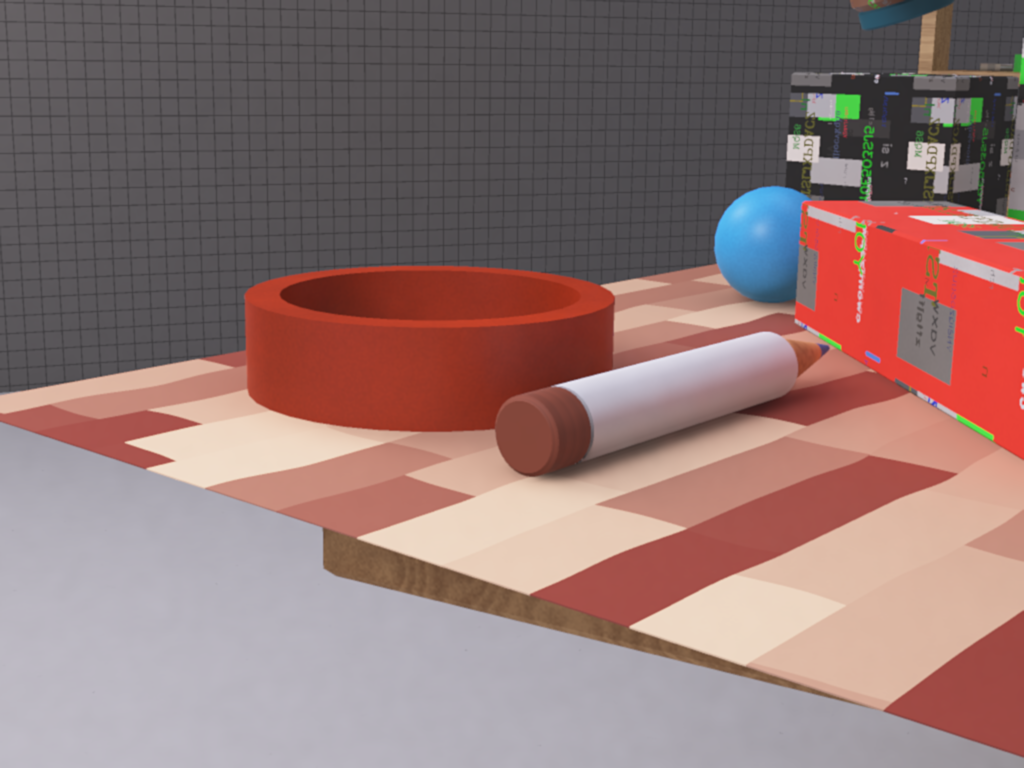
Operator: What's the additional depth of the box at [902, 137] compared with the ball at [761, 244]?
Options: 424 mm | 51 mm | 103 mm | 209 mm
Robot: 103 mm
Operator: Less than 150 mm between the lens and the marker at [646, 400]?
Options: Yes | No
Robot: No
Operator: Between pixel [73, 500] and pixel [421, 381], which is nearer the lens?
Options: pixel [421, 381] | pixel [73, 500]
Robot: pixel [421, 381]
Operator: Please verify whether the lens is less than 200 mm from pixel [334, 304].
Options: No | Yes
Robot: No
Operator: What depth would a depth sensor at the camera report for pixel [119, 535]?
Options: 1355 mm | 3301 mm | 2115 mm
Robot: 2115 mm
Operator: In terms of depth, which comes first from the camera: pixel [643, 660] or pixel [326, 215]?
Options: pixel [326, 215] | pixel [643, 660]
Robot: pixel [643, 660]
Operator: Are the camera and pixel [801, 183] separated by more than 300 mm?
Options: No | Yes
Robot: Yes
